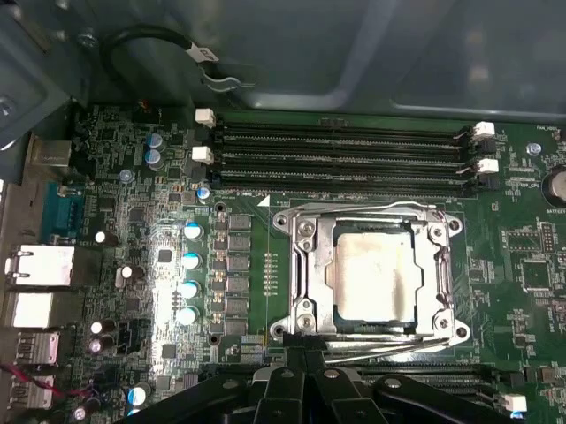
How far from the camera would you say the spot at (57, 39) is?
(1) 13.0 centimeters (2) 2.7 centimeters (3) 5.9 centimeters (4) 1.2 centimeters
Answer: (1) 13.0 centimeters
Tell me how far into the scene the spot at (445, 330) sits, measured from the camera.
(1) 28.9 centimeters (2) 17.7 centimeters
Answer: (2) 17.7 centimeters
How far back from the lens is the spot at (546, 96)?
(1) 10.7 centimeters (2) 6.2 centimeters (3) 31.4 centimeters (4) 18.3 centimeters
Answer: (4) 18.3 centimeters
